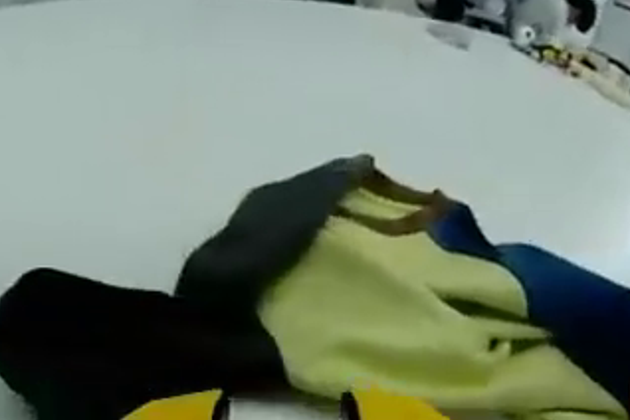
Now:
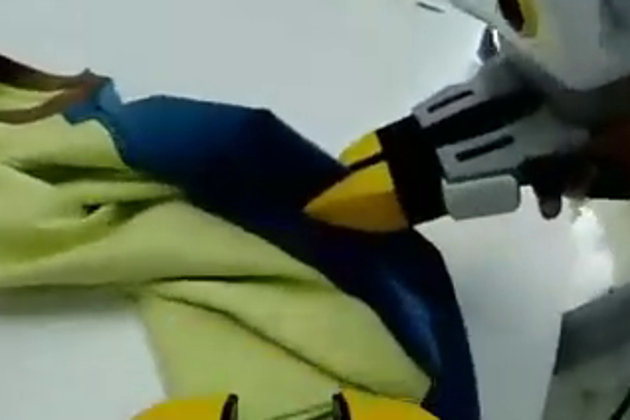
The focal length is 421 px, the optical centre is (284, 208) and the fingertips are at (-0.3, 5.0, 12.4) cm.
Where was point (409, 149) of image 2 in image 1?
out of view
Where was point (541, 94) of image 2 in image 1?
out of view
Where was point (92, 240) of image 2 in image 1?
[499, 373]
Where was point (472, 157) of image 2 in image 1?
out of view
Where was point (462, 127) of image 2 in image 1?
out of view
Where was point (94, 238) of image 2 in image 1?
[500, 371]
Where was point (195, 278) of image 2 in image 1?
[566, 409]
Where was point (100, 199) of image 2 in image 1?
[500, 335]
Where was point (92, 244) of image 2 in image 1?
[501, 377]
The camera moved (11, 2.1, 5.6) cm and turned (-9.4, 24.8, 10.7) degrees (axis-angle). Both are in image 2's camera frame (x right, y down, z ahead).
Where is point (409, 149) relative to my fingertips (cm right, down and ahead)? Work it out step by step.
In image 1: out of view, so can't triangulate
Estimated depth ≈ 18.8 cm
Right of the camera ≈ 5.8 cm
Down from the camera ≈ -2.8 cm
From the fingertips = (right, down, depth) − fingertips = (5.8, -2.8, 18.8) − (-0.3, 5.0, 12.4) = (6.1, -7.8, 6.4) cm
Between the fingers? no
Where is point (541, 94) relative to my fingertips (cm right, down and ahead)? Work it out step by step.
In image 1: out of view, so can't triangulate
Estimated depth ≈ 15.9 cm
Right of the camera ≈ 11.6 cm
Down from the camera ≈ -5.2 cm
From the fingertips = (right, down, depth) − fingertips = (11.6, -5.2, 15.9) − (-0.3, 5.0, 12.4) = (11.9, -10.2, 3.5) cm
Between the fingers? no
